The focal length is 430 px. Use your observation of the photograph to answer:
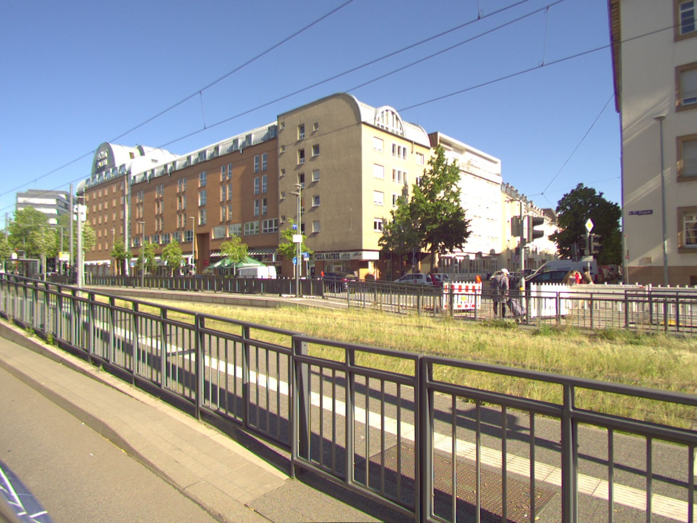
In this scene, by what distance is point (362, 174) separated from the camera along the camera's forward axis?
43017 mm

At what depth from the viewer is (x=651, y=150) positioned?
20463mm

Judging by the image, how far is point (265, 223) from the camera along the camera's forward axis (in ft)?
190

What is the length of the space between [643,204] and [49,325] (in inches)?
926

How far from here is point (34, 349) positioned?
23.3 feet

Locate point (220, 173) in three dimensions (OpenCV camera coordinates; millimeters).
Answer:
(-18052, -12074, 61288)

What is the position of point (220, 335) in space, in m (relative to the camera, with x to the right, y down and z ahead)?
(-2.96, 1.65, 9.99)

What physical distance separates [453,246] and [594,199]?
2117 centimetres

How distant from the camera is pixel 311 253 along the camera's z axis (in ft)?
132

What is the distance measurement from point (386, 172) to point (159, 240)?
45.8 meters

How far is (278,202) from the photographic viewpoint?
5145 centimetres

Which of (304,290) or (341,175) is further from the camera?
(341,175)

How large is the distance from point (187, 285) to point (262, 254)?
1100 inches

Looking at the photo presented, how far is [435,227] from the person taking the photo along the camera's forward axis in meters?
42.3

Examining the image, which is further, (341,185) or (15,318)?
(341,185)

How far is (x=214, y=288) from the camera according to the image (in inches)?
955

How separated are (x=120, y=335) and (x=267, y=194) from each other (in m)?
47.4

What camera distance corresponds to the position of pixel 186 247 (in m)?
67.3

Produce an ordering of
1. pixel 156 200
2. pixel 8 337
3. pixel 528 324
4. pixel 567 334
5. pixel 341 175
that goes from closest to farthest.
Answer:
1. pixel 8 337
2. pixel 567 334
3. pixel 528 324
4. pixel 341 175
5. pixel 156 200

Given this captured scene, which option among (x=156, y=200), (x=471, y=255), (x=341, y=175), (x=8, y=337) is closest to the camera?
(x=8, y=337)

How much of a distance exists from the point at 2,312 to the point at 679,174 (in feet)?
82.9

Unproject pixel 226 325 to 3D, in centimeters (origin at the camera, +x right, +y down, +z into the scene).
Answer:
(-334, 171, 1192)

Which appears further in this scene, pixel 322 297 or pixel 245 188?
pixel 245 188
